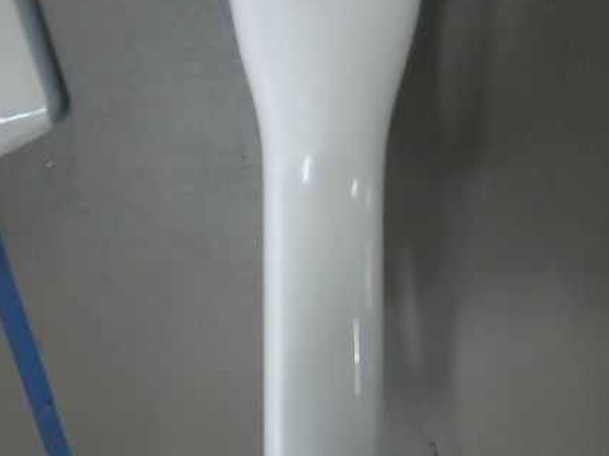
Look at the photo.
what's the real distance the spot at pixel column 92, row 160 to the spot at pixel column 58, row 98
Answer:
2.0 cm
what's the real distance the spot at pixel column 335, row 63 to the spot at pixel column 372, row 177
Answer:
2.3 cm
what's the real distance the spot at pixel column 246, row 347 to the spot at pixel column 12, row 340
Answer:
8.3 cm
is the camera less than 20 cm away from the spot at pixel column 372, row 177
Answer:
yes
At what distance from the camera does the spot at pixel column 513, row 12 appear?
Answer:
17.3 cm
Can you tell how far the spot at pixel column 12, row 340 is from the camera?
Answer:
22.7 cm
